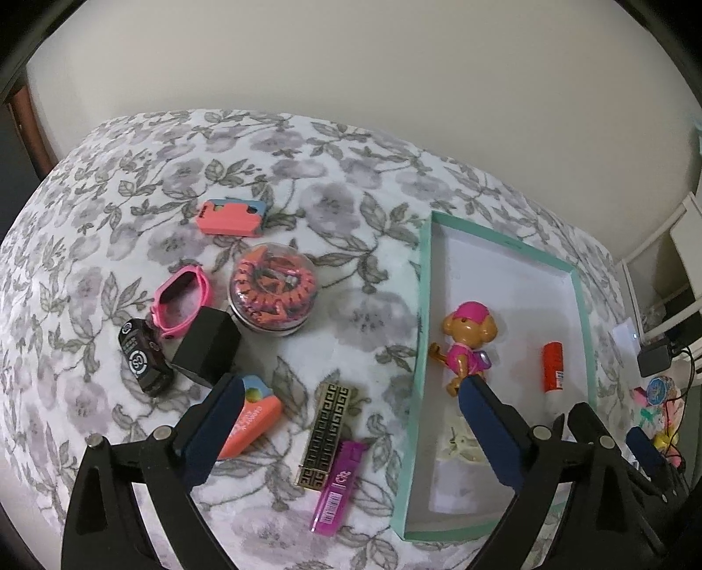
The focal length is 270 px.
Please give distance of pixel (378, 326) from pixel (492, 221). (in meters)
about 0.228 meters

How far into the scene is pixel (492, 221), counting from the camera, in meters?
about 0.313 meters

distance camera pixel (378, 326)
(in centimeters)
about 22.8 centimeters

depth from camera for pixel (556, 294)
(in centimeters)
about 27.7 centimeters

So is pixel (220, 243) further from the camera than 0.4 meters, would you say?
no

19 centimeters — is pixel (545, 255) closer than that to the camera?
no

